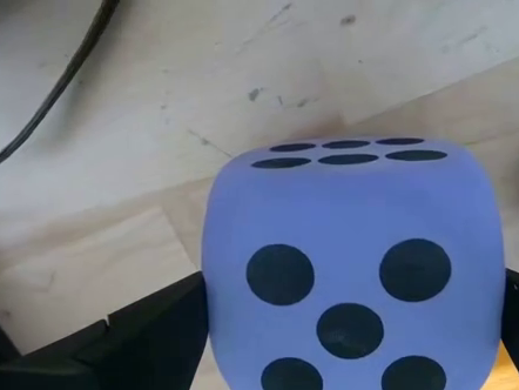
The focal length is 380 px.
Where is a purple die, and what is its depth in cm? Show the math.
Location: (354, 260)
Endpoints: (206, 280), (504, 280)
Size in pixels = 504 - 206 = 298 px
Physical size ≈ 7.2 cm
Depth = focal length · physical size / size in pixels = 380 · 7.2 / 298 = 9.2 cm
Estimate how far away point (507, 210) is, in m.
0.160
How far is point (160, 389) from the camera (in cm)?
7.8
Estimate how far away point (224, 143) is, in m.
0.157
